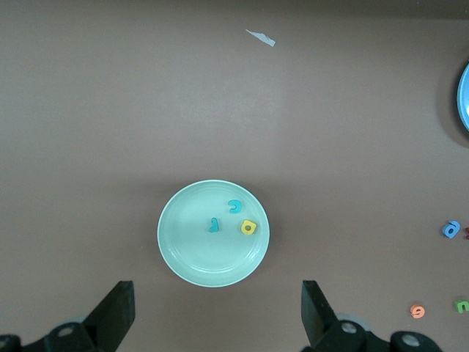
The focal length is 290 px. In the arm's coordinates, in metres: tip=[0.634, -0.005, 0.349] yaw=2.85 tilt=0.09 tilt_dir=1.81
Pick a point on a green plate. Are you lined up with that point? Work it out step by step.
Green plate: pixel (217, 258)
Going straight down, the gripper lands at: (222, 183)
Error right in the image: about -0.013 m
Error up in the image: about -0.143 m
Image right, in the arm's axes = (cos(yaw), sin(yaw)) = (cos(2.85), sin(2.85)) = (-0.958, 0.287)
Image up, in the arm's axes = (-sin(yaw), cos(yaw)) = (-0.287, -0.958)
Move = error right * image right + error up * image up = -0.013 * (-0.958, 0.287) + (-0.143) * (-0.287, -0.958) = (0.053, 0.133) m
Target = tip + move = (0.634, -0.005) + (0.053, 0.133) = (0.687, 0.128) m
Distance to move = sqrt(0.053^2 + 0.133^2) = 0.143 m
Lined up (within 0.02 m)? 0.143 >= 0.02, so no
